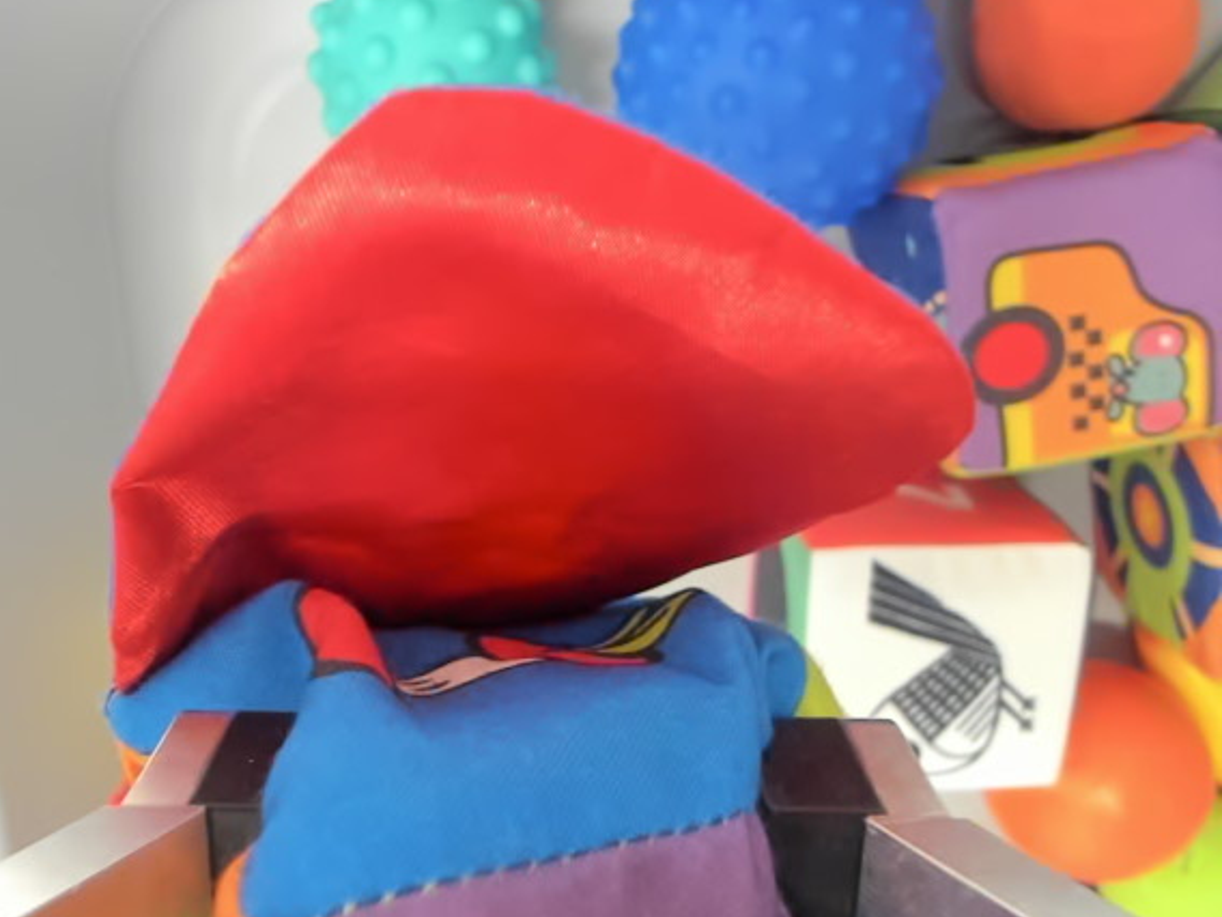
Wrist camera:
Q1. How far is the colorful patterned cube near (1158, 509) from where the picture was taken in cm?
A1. ~32.7 cm

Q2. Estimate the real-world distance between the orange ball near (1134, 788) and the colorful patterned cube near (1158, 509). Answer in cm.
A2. ~8.7 cm

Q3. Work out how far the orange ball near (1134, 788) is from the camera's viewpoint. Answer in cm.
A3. ~33.7 cm

